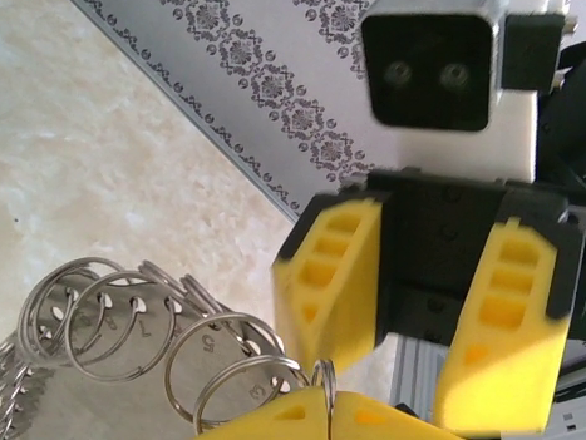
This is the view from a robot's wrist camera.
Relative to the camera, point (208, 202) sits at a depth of 22.7 inches.
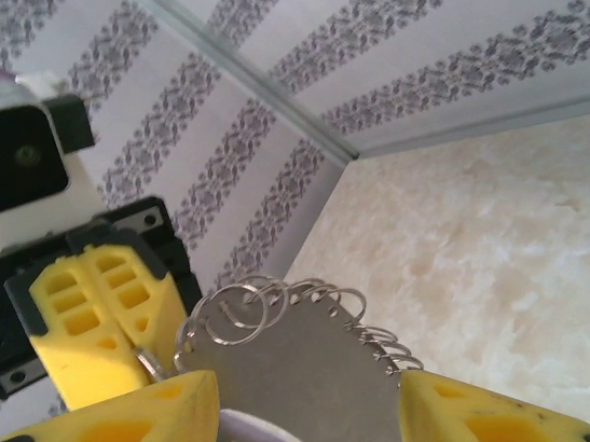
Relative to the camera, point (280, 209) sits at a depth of 34.7 inches.
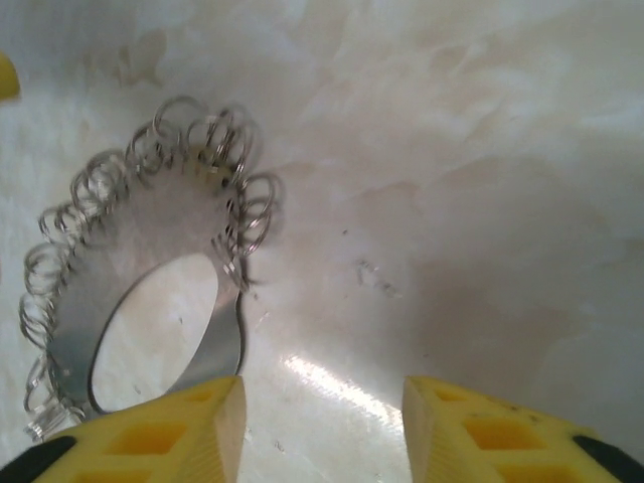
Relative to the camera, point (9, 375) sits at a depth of 10.2 inches.
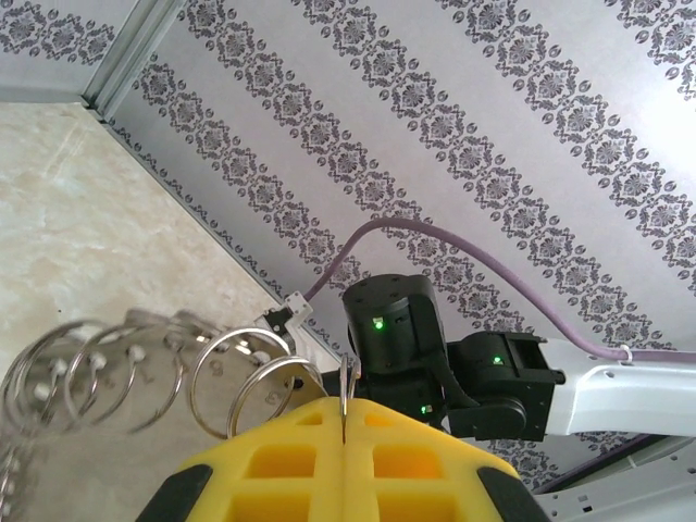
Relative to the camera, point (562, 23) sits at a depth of 21.1 inches.
